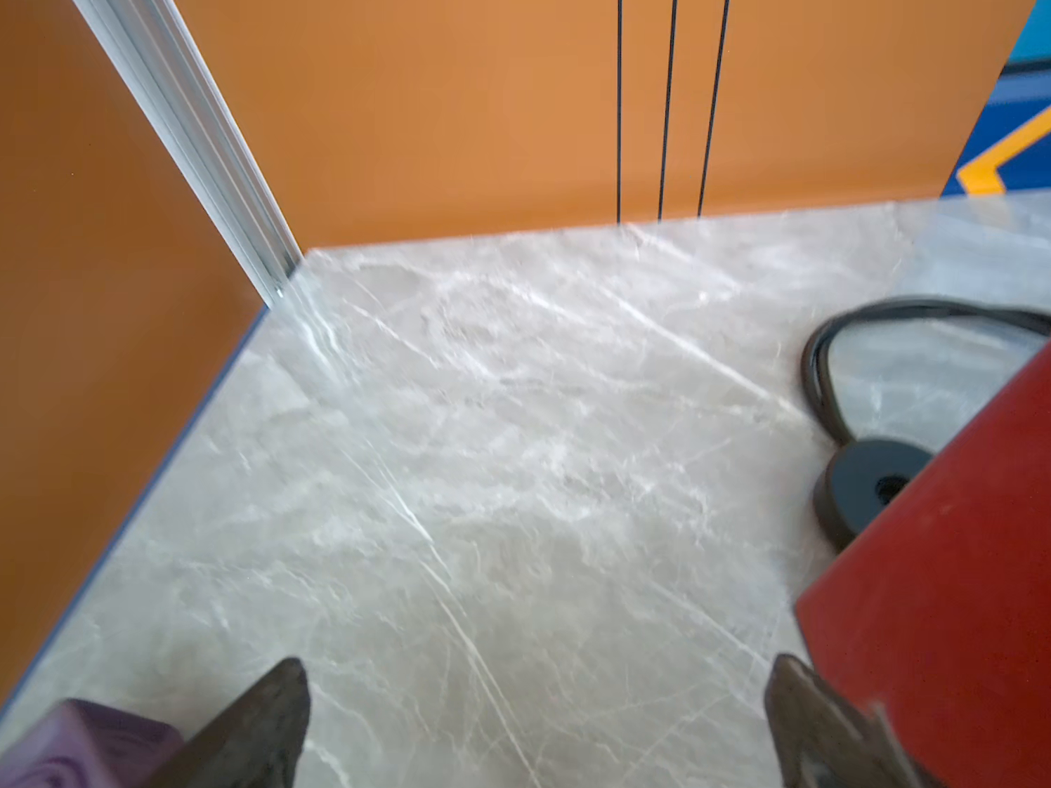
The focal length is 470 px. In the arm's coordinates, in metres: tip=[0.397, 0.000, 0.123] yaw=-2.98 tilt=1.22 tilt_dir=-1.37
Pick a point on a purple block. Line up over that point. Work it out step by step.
Purple block: at (88, 753)
Where the gripper would land: (571, 774)
Error right in the image ≈ -0.155 m
Error up in the image ≈ 0.001 m
Image right, in the arm's axes = (cos(yaw), sin(yaw)) = (cos(-2.98), sin(-2.98)) = (-0.987, -0.161)
Image up, in the arm's axes = (-sin(yaw), cos(yaw)) = (0.161, -0.987)
Move = error right × image right + error up × image up = -0.155 × (-0.987, -0.161) + 0.001 × (0.161, -0.987) = (0.153, 0.024) m
Goal = tip + move = (0.397, 0.000) + (0.153, 0.024) = (0.550, 0.024) m
Distance to move = √(0.153² + 0.024²) = 0.155 m
Lined up before the move (within 0.02 m)? 0.155 ≥ 0.02, so no
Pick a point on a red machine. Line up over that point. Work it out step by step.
Red machine: at (1021, 609)
Where the gripper would land: (571, 774)
Error right in the image ≈ 0.109 m
Error up in the image ≈ 0.014 m
Image right, in the arm's axes = (cos(yaw), sin(yaw)) = (cos(-2.98), sin(-2.98)) = (-0.987, -0.161)
Image up, in the arm's axes = (-sin(yaw), cos(yaw)) = (0.161, -0.987)
Move = error right × image right + error up × image up = 0.109 × (-0.987, -0.161) + 0.014 × (0.161, -0.987) = (-0.105, -0.031) m
Goal = tip + move = (0.397, 0.000) + (-0.105, -0.031) = (0.292, -0.031) m
Distance to move = √((-0.105)² + (-0.031)²) = 0.109 m
Lined up before the move (within 0.02 m)? 0.109 ≥ 0.02, so no
